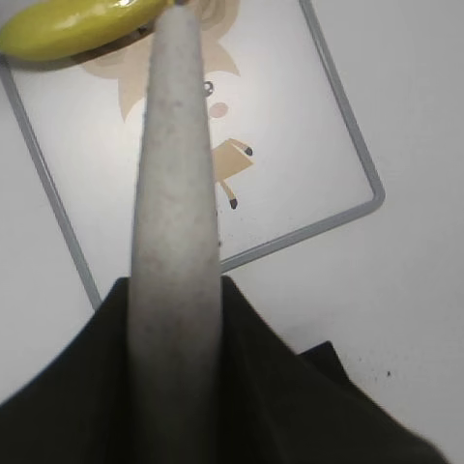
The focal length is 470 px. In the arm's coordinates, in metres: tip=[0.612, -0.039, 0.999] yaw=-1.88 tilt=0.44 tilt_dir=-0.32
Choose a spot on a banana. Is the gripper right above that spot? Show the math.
Banana: pixel (55, 29)
Spot straight below the gripper: (176, 313)
Error right in the image: about -0.074 m
Error up in the image: about 0.151 m
Image right, in the arm's axes = (cos(yaw), sin(yaw)) = (cos(-1.88), sin(-1.88)) = (-0.304, -0.953)
Image up, in the arm's axes = (-sin(yaw), cos(yaw)) = (0.953, -0.304)
Move = error right * image right + error up * image up = -0.074 * (-0.304, -0.953) + 0.151 * (0.953, -0.304) = (0.166, 0.025) m
New position = tip + move = (0.612, -0.039) + (0.166, 0.025) = (0.778, -0.014) m
Distance to move = sqrt(0.166^2 + 0.025^2) = 0.168 m
Lined up (within 0.02 m)? 0.168 >= 0.02, so no
